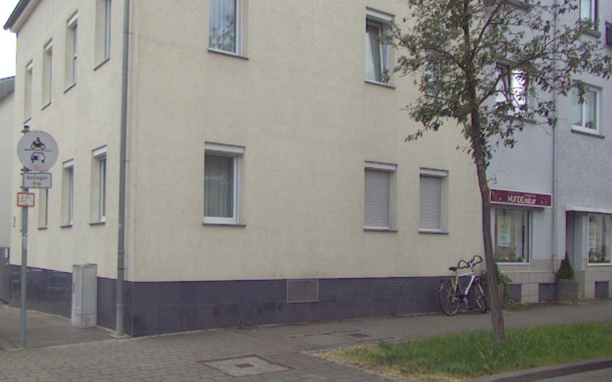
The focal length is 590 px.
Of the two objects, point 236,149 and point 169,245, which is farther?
point 236,149

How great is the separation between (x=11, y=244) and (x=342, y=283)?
32.4ft

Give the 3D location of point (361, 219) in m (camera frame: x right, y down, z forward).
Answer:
(1.10, 0.57, 12.48)

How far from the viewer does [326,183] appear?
11.7 metres

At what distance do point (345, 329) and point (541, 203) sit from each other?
30.0ft

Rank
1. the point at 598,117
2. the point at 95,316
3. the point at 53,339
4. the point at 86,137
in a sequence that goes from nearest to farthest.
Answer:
1. the point at 53,339
2. the point at 95,316
3. the point at 86,137
4. the point at 598,117

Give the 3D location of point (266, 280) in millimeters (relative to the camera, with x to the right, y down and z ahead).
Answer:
(-727, 1564, 10557)

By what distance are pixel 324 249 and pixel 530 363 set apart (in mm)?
4664

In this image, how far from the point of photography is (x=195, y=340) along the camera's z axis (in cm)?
830

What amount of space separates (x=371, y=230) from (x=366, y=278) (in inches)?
36.9

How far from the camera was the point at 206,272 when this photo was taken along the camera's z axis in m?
9.81

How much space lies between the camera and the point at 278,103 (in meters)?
11.1

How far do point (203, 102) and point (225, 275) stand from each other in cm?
288

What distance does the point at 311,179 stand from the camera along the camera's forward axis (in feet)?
37.6

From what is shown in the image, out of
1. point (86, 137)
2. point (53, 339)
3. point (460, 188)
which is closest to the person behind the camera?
point (53, 339)

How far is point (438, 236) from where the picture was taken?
13677mm

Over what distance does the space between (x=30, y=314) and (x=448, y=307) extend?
29.8ft

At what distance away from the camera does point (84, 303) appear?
10149 millimetres

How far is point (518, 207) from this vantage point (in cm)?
1694

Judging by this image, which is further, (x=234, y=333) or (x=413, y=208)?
(x=413, y=208)

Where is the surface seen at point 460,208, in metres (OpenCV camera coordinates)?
(3.48, 0.42, 14.19)

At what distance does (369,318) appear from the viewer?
11.4m

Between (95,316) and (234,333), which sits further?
(95,316)
